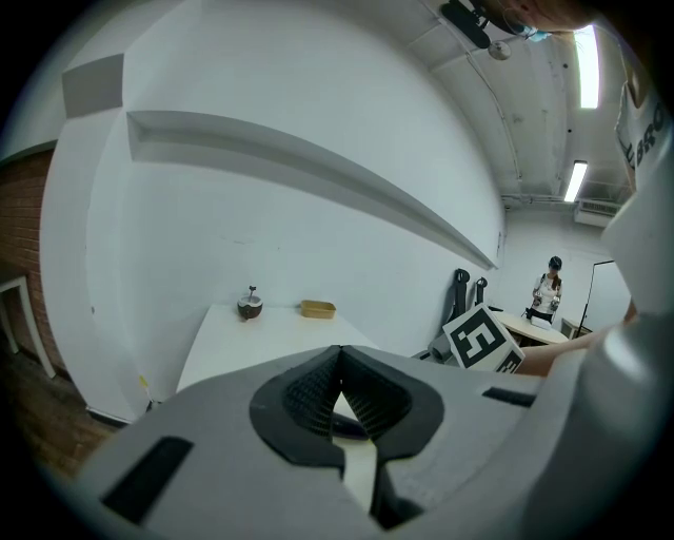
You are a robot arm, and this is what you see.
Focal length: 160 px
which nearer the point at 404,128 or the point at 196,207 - the point at 196,207
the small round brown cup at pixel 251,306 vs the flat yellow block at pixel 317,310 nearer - the small round brown cup
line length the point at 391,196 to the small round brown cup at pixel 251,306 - 104 cm
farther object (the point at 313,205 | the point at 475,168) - the point at 475,168
